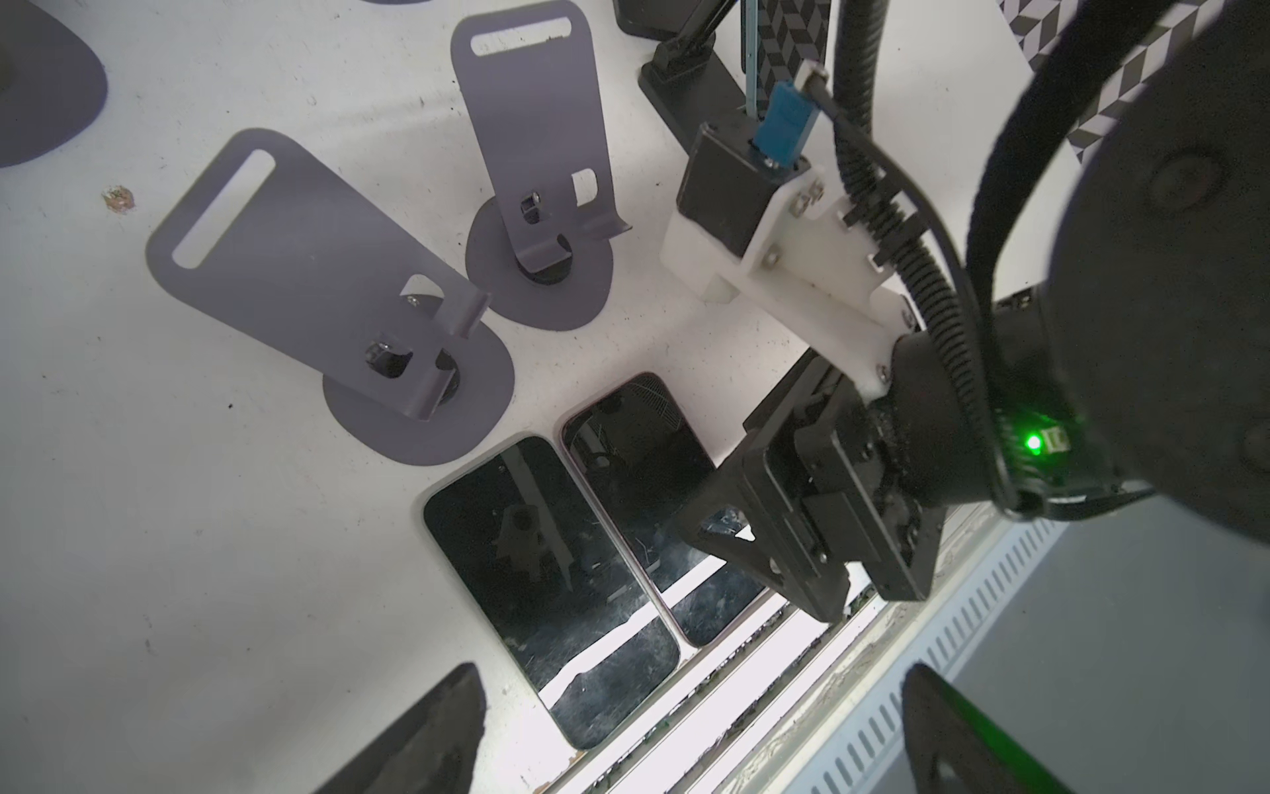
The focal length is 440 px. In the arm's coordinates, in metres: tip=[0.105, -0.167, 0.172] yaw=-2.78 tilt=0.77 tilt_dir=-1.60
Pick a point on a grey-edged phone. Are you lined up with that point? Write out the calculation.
Grey-edged phone: pixel (549, 585)
Going straight down, the gripper lands at: (572, 593)
Gap right in the image ≈ -0.012 m
Gap up in the image ≈ 0.005 m
Image right, in the arm's axes = (cos(yaw), sin(yaw)) = (cos(-2.78), sin(-2.78)) = (-0.935, -0.354)
Image up, in the arm's axes = (-sin(yaw), cos(yaw)) = (0.354, -0.935)
Move = gap right × image right + gap up × image up = -0.012 × (-0.935, -0.354) + 0.005 × (0.354, -0.935) = (0.013, 0.000) m
Goal = tip + move = (0.105, -0.167) + (0.013, 0.000) = (0.118, -0.167) m
Distance to move = √(0.013² + 0.000²) = 0.013 m
Lined up (within 0.02 m)? 0.013 < 0.02, so yes
